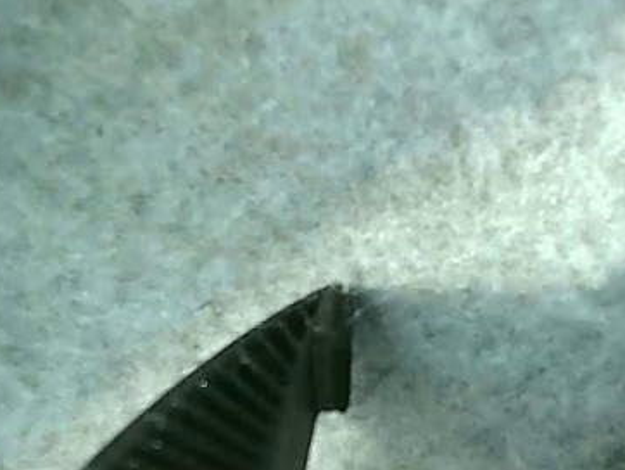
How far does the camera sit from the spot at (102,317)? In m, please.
0.129 meters
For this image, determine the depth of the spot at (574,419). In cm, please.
12.6 centimeters
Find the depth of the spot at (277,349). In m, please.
0.109 meters
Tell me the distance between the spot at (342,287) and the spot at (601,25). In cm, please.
5.4 centimeters
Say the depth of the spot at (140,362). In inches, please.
5.2 inches
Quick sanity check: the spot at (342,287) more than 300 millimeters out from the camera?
no
